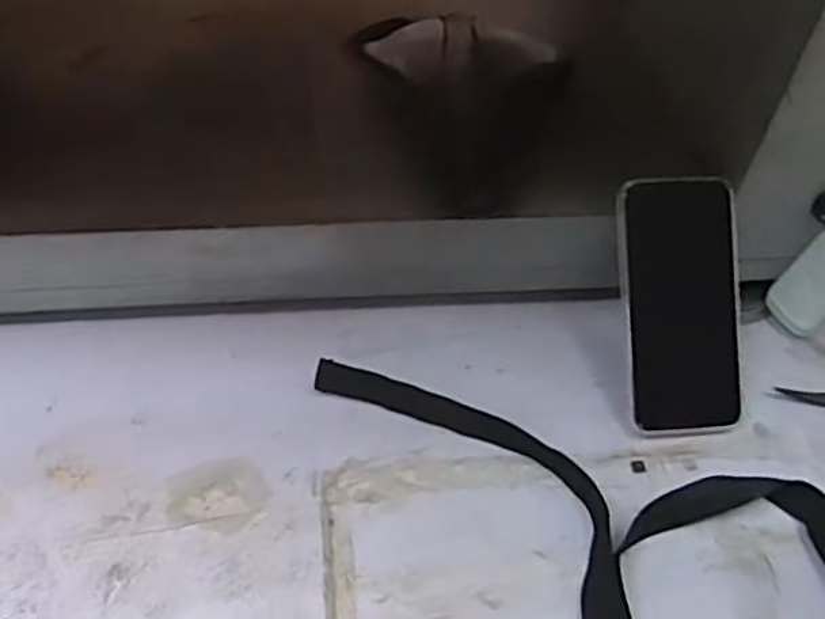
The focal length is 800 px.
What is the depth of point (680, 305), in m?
0.52
